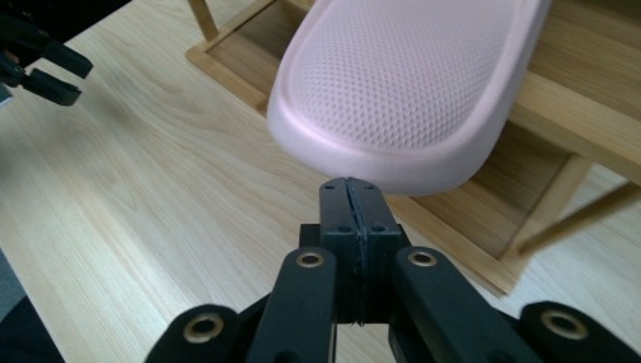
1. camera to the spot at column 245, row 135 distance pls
Approximately 382 millimetres
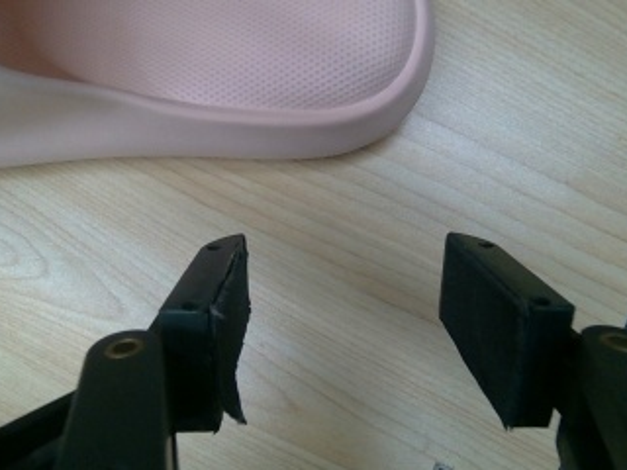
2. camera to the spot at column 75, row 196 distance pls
Approximately 176 millimetres
